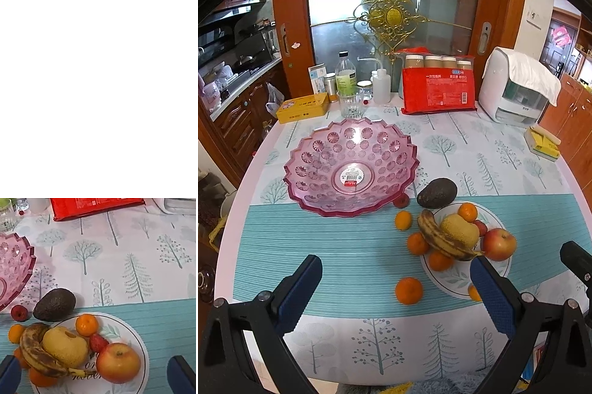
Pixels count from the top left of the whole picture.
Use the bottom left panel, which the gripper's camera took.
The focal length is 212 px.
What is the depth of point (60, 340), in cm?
30.7
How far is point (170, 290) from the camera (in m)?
0.43
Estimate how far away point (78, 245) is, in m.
0.54
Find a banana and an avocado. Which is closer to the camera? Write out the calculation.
Banana: at (38, 356), depth ≈ 28.3 cm
Avocado: at (55, 304), depth ≈ 37.0 cm
Comparison: 28.3 < 37.0
Answer: banana
